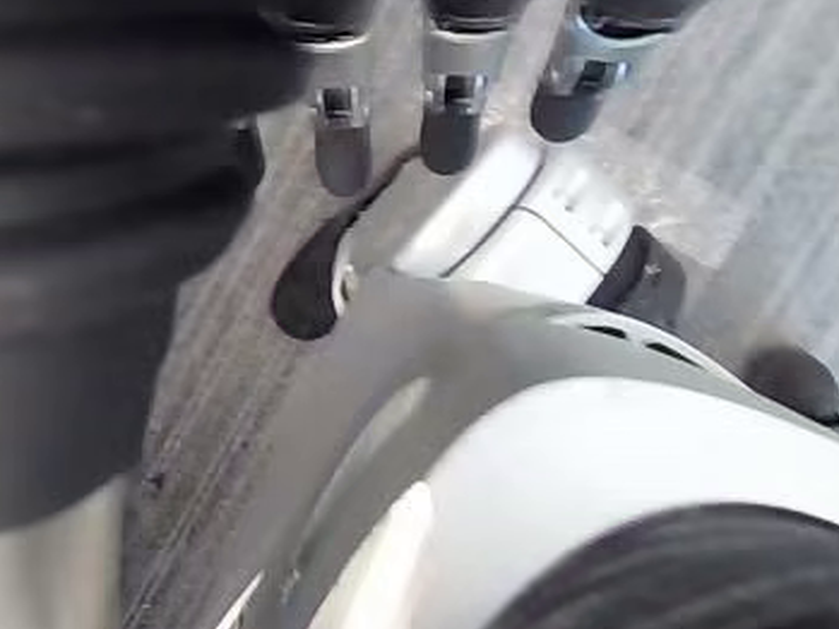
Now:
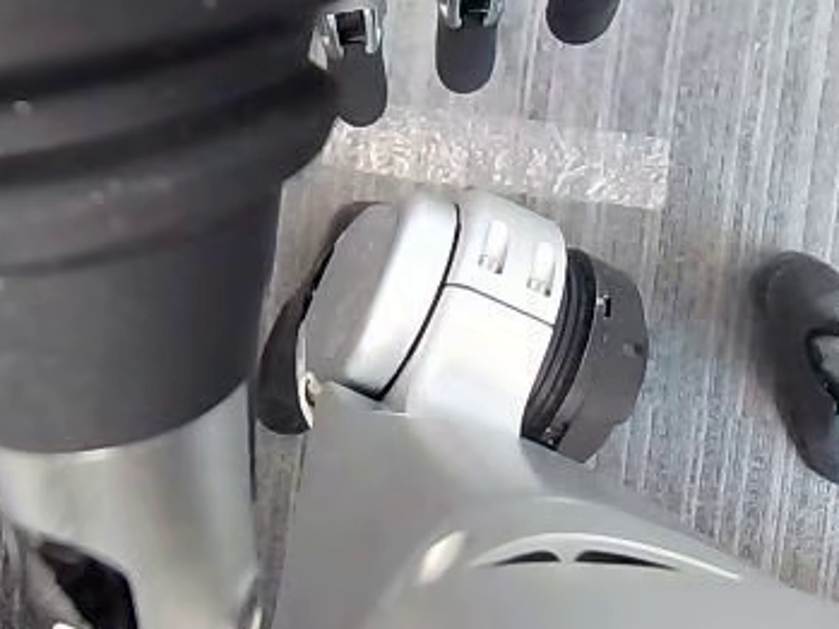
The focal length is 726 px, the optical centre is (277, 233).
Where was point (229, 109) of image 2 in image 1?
on the gripper
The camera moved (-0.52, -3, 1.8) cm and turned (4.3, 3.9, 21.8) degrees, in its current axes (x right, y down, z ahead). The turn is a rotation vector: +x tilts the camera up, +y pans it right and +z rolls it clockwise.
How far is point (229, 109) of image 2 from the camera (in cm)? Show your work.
Same point in image 1: it moves with the camera, so can't triangulate
Depth ≈ 5.8 cm
